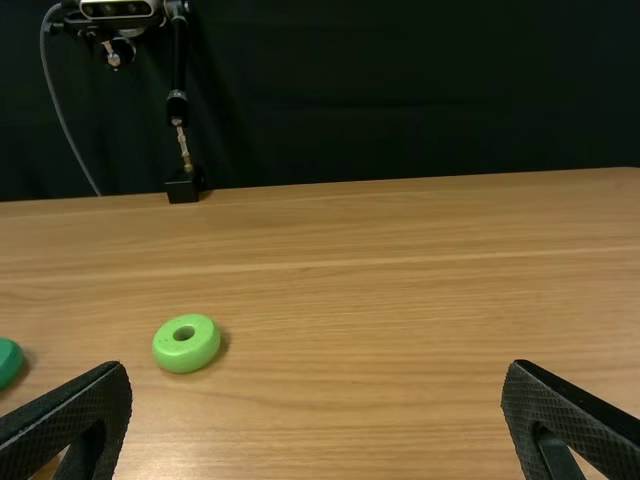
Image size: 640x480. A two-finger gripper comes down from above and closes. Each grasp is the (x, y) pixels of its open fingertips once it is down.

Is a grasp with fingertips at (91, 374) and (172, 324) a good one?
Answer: No

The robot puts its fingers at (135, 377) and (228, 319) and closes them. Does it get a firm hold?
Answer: Yes

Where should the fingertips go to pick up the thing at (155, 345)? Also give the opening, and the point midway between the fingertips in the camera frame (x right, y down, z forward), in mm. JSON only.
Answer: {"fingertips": [[142, 366], [232, 332]], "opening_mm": 74, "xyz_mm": [-102, 88, 319]}

